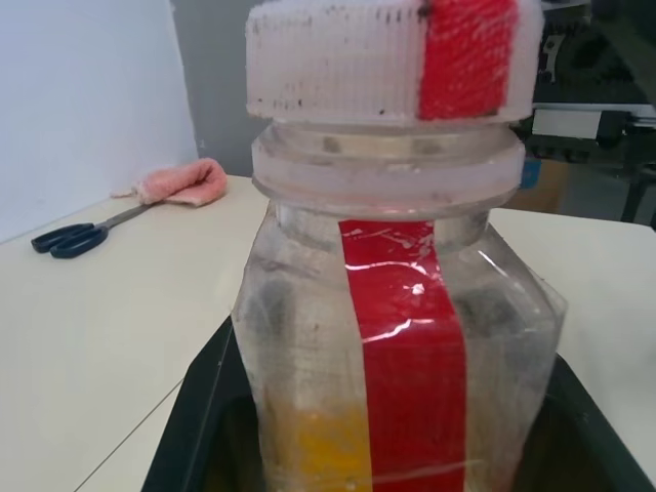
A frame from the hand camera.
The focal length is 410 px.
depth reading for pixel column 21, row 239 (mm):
550
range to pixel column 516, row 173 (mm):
62
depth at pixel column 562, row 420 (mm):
62
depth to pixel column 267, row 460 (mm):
64
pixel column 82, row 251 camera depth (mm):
506
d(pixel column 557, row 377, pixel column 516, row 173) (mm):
34
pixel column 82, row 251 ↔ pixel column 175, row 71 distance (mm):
444
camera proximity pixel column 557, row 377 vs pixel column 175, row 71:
pixel column 557, row 377
